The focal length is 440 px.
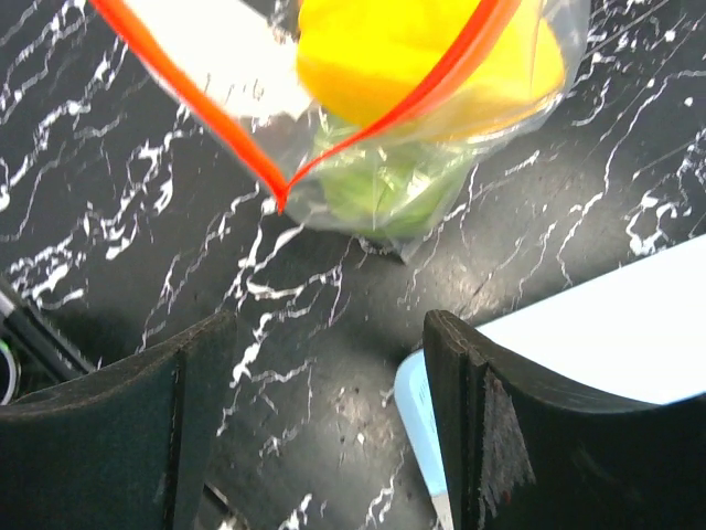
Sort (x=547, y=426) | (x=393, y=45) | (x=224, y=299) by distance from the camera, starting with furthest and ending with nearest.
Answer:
1. (x=224, y=299)
2. (x=393, y=45)
3. (x=547, y=426)

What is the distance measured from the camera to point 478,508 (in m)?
0.10

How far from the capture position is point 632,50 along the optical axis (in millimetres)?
297

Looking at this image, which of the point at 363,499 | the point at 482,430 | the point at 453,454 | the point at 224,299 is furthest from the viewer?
the point at 224,299

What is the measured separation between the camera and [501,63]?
0.12 m

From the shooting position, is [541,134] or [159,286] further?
[159,286]

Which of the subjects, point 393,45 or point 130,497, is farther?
point 393,45

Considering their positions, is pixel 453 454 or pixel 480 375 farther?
pixel 453 454

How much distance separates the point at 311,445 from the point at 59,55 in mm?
381

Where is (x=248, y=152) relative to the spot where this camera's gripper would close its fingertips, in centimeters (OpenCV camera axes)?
(-3.0, -5.9, 0.7)

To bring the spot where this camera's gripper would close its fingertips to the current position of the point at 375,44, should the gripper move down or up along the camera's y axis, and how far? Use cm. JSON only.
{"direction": "up", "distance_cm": 9.0}

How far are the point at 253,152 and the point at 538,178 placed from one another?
0.706ft

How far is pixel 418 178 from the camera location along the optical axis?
186 mm

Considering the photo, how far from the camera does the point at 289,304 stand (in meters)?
0.31

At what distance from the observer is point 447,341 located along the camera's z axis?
0.12m

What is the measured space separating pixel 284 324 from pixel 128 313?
0.12 m

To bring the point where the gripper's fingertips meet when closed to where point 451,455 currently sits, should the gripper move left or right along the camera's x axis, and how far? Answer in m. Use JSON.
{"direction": "right", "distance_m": 0.034}

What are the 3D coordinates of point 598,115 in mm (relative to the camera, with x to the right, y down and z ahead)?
(168, -105, 295)

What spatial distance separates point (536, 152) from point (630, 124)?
0.211 ft

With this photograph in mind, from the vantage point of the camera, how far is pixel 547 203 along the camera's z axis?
0.29 meters

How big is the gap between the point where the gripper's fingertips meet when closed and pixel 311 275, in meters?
0.16

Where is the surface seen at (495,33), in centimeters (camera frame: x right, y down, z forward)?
(3.7, -6.1, 11.1)

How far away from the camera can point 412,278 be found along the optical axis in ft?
0.99

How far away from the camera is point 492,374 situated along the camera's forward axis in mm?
88

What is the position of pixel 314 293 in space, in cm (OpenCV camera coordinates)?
(-2.8, 1.7, 31.0)

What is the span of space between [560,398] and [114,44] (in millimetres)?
425

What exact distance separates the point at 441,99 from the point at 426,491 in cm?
25.4
